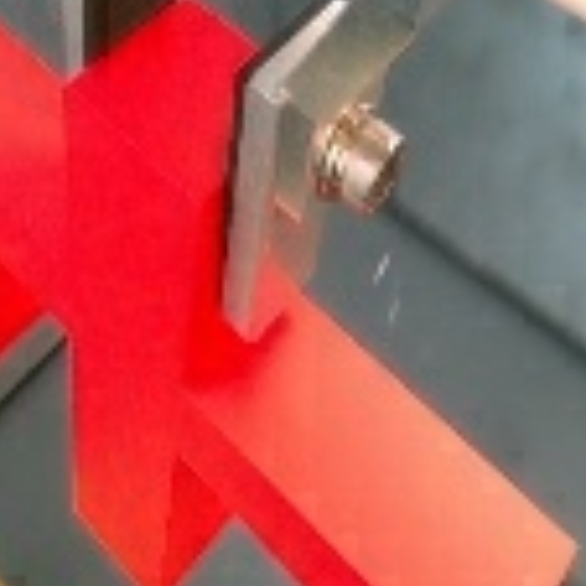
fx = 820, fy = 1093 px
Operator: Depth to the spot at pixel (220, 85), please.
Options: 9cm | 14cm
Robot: 14cm
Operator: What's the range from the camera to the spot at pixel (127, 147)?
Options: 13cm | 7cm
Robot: 13cm
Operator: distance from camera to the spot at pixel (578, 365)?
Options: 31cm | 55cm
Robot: 55cm
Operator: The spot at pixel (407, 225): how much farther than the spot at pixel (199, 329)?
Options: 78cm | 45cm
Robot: 45cm
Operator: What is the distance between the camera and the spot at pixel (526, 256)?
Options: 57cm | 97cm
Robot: 57cm
